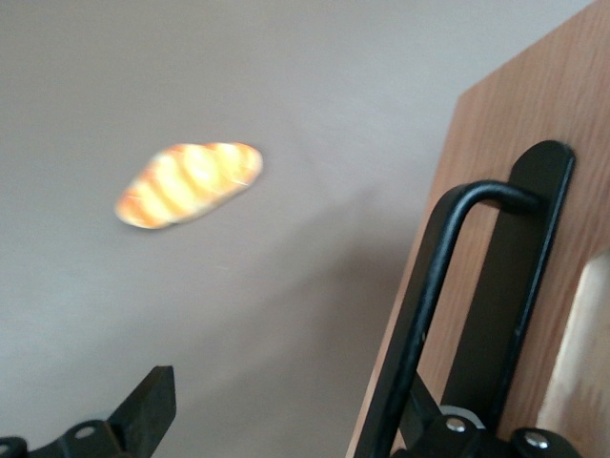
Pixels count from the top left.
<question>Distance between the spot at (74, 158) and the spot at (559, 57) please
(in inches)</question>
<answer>Just about 15.5 inches.</answer>
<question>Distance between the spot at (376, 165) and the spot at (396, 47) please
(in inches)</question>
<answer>Just about 5.1 inches.</answer>
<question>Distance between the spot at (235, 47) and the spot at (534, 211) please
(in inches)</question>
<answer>Just about 13.4 inches.</answer>
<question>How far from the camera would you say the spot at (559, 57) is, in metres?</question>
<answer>I'd say 0.158 metres.</answer>
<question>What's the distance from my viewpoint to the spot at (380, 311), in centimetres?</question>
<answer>Roughly 39.0 centimetres.</answer>
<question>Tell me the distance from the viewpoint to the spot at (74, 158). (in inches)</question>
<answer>14.2 inches.</answer>
